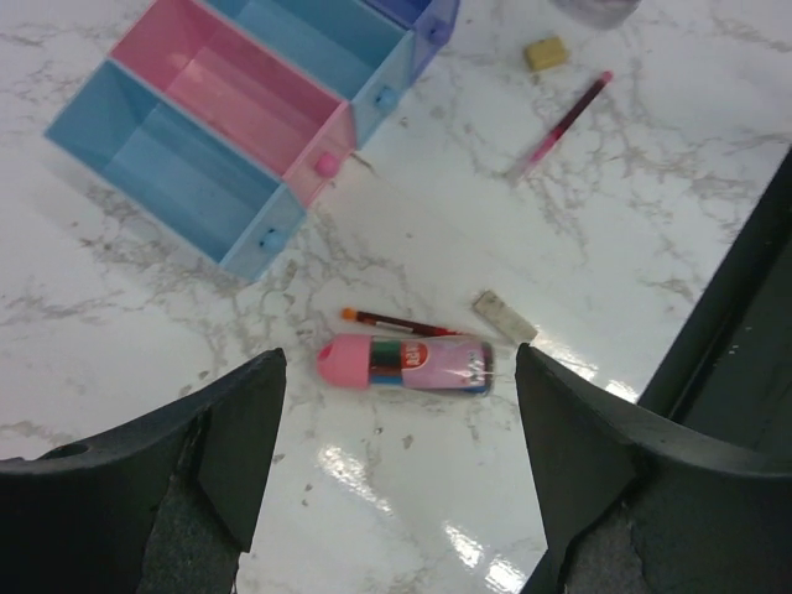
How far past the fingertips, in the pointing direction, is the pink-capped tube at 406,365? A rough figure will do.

roughly 11 cm

